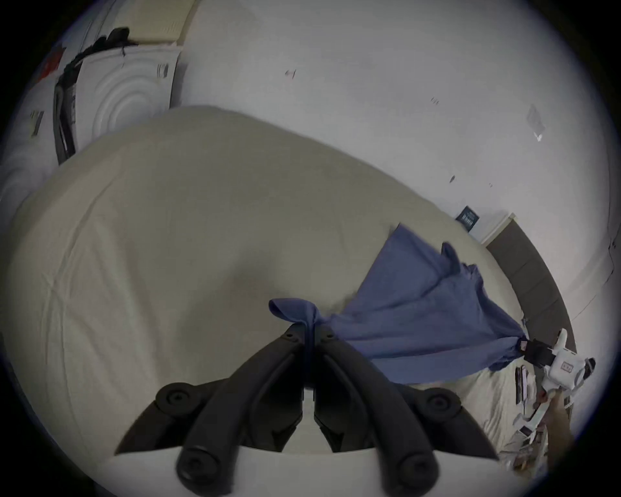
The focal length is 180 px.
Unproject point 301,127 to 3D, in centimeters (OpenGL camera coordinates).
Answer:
(-4.6, 58.1, -75.1)

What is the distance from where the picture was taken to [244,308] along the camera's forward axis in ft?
0.569

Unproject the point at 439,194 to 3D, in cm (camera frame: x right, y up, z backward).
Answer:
(73.9, 31.3, -85.6)

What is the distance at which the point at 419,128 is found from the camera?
64.8cm

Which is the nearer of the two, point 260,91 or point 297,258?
point 297,258

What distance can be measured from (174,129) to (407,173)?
102.4 centimetres

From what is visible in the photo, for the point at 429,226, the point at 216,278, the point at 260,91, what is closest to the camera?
the point at 216,278

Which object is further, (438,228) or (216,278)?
(438,228)

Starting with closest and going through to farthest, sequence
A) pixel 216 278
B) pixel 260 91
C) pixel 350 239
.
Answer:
pixel 216 278 → pixel 350 239 → pixel 260 91

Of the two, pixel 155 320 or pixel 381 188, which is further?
pixel 381 188

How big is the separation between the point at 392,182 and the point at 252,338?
0.808 meters

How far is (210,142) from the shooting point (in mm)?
370

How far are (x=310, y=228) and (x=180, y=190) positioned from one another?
0.221m

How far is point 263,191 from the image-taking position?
30.3 centimetres

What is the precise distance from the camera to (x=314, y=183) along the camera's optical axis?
0.395 meters

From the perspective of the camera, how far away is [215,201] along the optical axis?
0.246 meters

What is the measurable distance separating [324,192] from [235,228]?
0.732 ft

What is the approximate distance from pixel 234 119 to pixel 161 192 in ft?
1.911

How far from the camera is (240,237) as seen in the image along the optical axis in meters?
0.223

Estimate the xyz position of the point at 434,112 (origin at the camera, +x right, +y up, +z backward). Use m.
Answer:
(0.580, 0.645, -0.568)

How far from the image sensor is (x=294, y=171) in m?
0.405

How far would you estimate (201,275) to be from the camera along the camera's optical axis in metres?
0.175

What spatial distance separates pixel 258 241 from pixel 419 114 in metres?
0.916
